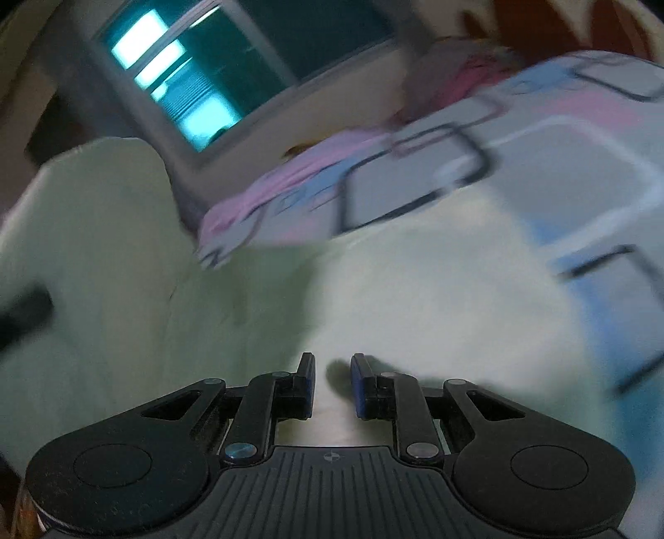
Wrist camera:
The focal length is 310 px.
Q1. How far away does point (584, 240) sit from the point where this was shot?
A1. 20.1 centimeters.

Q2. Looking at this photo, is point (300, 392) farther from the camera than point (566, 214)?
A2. No

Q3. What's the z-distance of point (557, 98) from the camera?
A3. 36.0 centimeters from the camera.

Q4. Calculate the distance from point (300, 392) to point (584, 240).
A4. I get 26.0 centimeters.

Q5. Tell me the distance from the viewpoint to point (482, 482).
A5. That's 4.5 centimeters.

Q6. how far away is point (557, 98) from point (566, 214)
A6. I'd say 33.6 centimeters.

